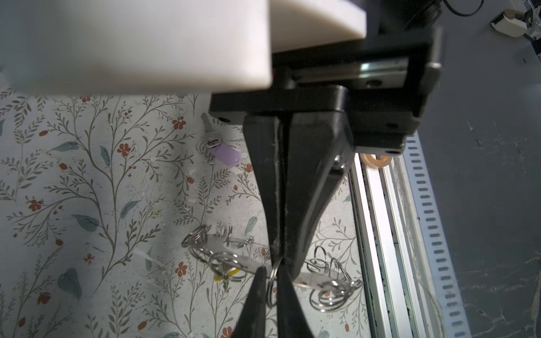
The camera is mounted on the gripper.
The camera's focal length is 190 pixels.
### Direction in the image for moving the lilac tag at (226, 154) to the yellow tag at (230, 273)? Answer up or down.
down

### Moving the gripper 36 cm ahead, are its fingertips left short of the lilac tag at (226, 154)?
nope

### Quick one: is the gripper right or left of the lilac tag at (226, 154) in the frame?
right

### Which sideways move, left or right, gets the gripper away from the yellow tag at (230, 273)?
right

